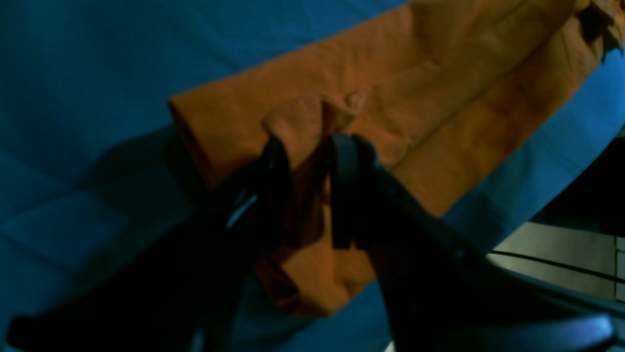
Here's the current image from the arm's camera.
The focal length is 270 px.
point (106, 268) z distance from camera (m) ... 0.125
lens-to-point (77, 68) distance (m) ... 0.119
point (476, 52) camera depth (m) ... 0.187
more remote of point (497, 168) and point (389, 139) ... point (497, 168)
